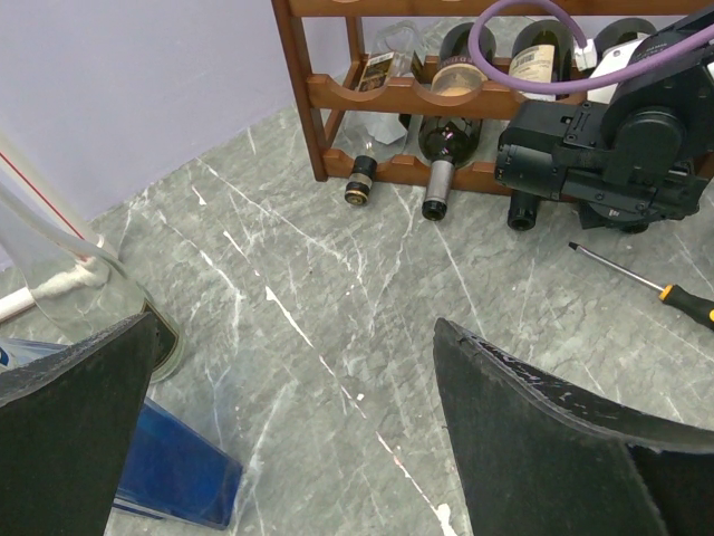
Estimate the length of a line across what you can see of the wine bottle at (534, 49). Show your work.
Actual size ~ 7.2 cm
Edges: (514, 47), (572, 54)
Apparent size = sqrt((572 - 514)**2 + (54 - 47)**2) = 58 px
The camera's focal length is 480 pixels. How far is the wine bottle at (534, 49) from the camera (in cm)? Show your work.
Depth = focal length * actual size / apparent size = 480 * 7.2 / 58 = 59.6 cm
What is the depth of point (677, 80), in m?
0.265
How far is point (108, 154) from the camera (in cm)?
66.0
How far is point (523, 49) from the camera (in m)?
0.613
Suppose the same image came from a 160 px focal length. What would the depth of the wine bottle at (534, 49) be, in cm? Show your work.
Depth = focal length * actual size / apparent size = 160 * 7.2 / 58 = 19.9 cm
